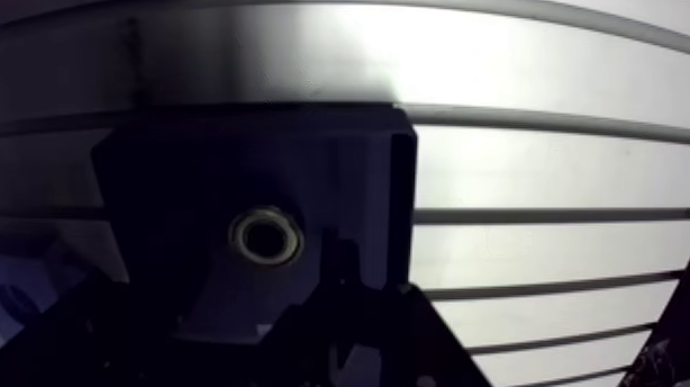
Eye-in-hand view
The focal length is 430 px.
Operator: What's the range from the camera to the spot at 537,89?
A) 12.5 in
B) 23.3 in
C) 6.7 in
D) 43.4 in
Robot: C
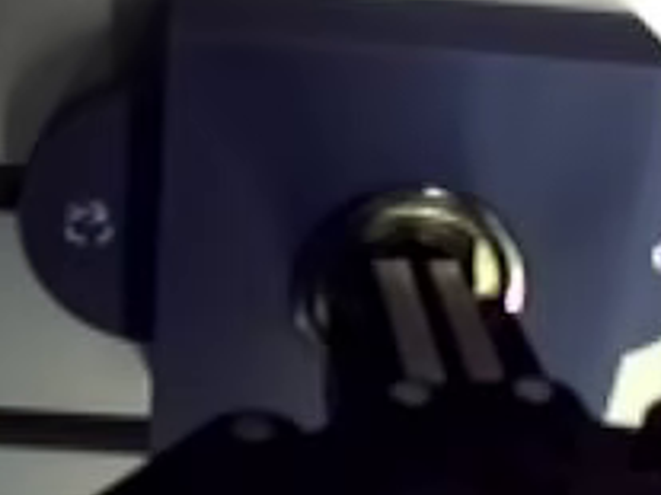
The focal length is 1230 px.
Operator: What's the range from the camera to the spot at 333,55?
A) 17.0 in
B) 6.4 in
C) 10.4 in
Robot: B
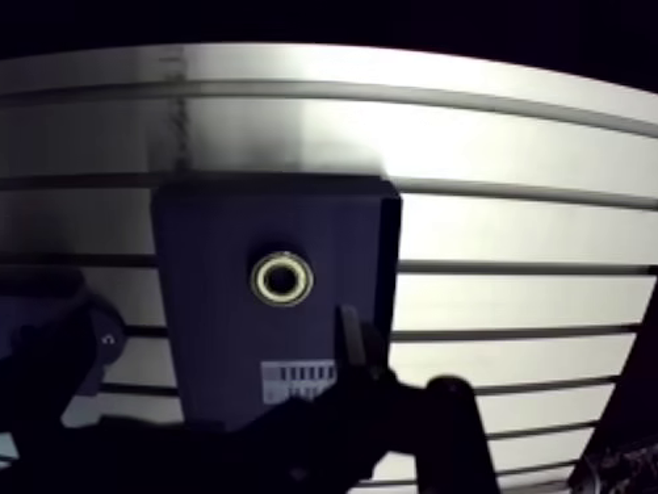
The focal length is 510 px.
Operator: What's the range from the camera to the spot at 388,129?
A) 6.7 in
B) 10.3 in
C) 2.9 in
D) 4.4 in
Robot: B
